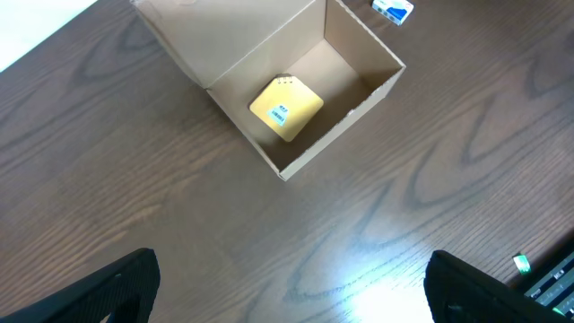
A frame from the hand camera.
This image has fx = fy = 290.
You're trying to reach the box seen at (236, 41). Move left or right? Left
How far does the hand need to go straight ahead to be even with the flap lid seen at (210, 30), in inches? 12.7 in
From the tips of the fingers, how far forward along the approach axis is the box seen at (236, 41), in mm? 308 mm
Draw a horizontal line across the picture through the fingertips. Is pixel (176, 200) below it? No
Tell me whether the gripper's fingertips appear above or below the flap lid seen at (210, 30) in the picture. Below
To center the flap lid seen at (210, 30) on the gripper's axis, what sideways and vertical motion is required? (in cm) Left by 9.8 cm, up by 5.9 cm
